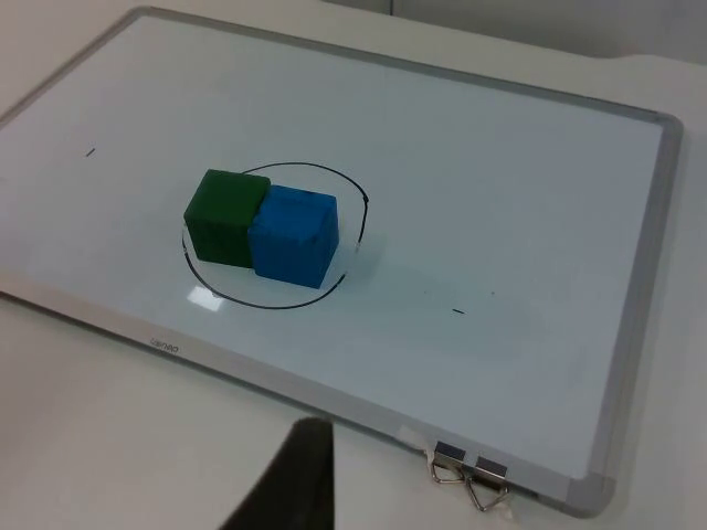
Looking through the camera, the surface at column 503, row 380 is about 439 millimeters away.
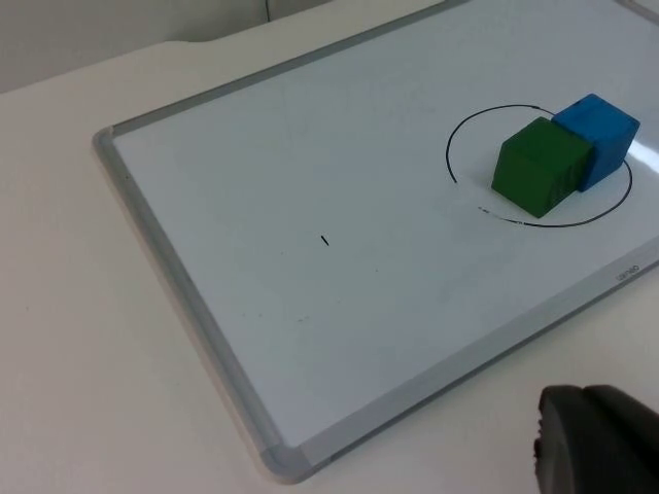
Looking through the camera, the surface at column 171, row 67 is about 673 millimeters away.
